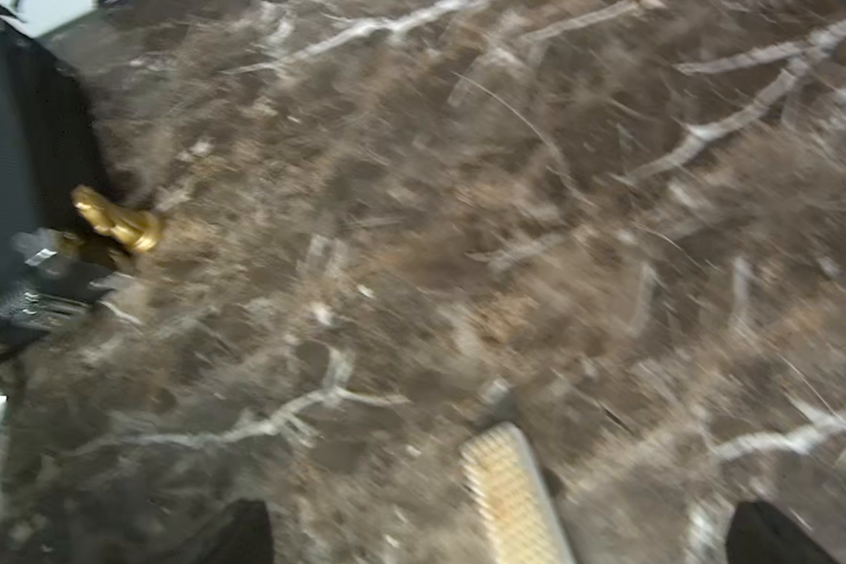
Distance of the blue-handled brush from the gripper fingertips? Answer: 18.1 cm
